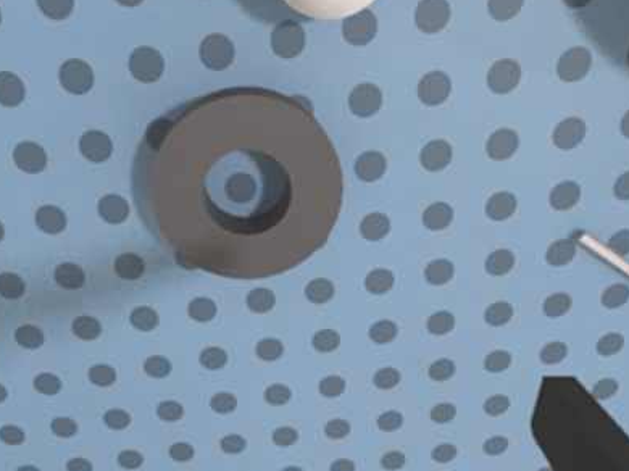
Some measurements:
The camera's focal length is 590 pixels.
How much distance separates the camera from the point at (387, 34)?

0.214 metres.

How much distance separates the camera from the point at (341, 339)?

0.261 metres.

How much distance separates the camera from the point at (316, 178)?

0.211 metres.

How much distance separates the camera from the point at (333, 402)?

0.274 metres.

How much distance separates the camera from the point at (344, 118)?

0.223 metres.

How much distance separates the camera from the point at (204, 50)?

0.207 metres.

